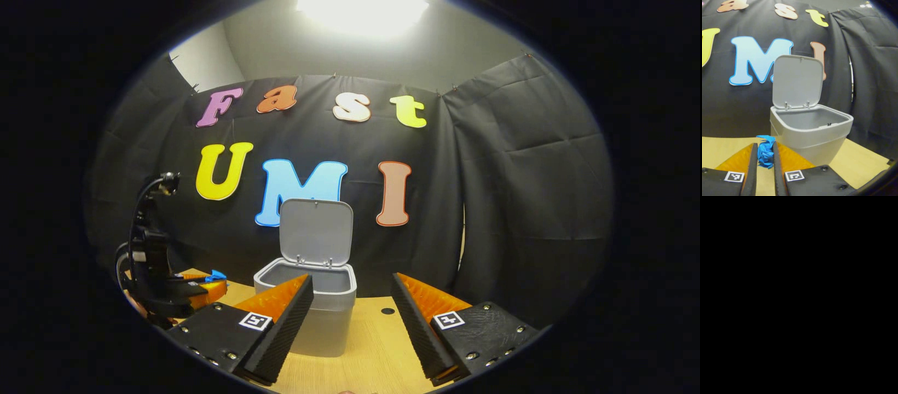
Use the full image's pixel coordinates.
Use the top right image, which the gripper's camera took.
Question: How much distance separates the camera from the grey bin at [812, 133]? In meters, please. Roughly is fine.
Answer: approx. 0.20 m

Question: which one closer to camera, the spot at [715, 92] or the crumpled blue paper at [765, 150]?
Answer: the crumpled blue paper at [765, 150]

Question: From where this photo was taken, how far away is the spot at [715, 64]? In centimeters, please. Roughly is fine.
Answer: approx. 43 cm

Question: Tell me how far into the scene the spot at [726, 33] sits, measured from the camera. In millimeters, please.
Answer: approx. 427 mm

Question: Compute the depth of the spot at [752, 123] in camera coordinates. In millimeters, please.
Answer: approx. 597 mm

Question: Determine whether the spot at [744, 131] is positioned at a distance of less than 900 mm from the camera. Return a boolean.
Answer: true

